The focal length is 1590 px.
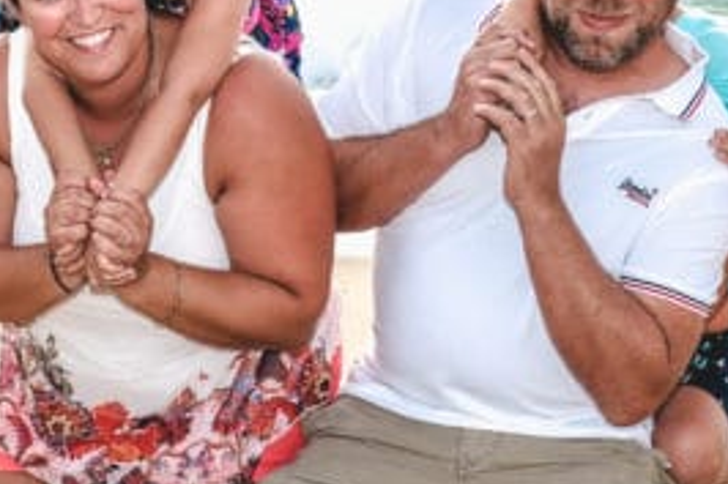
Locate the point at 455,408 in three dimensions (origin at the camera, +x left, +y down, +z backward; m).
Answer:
(-0.18, 0.32, -3.10)

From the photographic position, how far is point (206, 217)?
9.93ft

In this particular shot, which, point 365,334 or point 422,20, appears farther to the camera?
point 365,334

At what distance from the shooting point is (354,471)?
3.08 metres

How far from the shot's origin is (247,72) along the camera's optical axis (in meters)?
3.05

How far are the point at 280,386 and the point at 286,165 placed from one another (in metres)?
0.52

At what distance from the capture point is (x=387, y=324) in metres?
3.18

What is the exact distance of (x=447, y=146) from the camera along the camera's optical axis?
9.78 feet

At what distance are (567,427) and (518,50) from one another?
729mm

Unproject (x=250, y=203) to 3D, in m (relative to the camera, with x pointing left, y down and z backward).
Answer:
(0.21, -0.07, -2.95)

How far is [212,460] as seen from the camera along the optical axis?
3.16 m

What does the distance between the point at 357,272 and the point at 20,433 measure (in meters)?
2.90

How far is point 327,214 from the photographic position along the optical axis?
3008 mm

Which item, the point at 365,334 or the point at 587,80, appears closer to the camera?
the point at 587,80

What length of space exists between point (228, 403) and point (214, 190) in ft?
1.46

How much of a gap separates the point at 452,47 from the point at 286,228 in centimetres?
52

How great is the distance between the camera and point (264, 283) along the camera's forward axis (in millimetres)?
2940

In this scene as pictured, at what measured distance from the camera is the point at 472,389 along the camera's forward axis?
3.08m

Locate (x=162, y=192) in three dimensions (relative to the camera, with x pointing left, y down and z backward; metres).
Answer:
(0.38, -0.09, -3.00)

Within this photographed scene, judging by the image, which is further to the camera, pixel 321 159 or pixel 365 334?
pixel 365 334

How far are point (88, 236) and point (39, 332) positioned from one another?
1.26 ft
